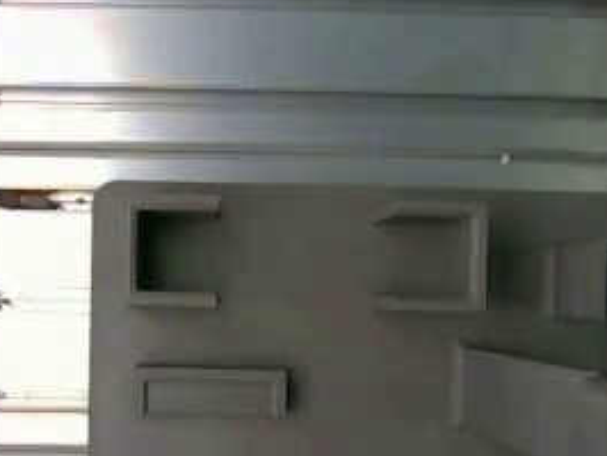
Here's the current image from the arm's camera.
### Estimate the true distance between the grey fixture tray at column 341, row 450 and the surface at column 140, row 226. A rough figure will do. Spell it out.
twelve centimetres

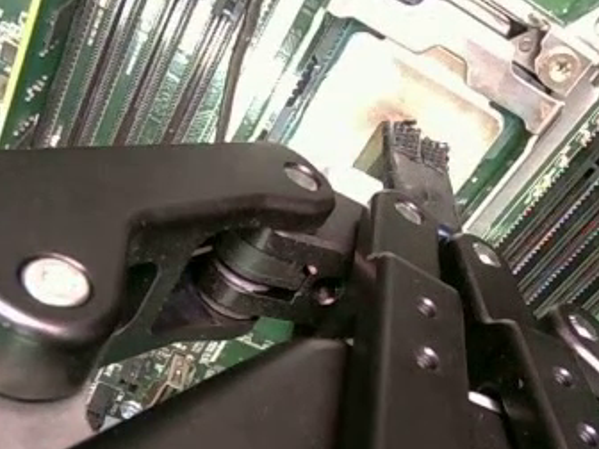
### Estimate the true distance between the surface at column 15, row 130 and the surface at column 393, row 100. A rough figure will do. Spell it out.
nine centimetres

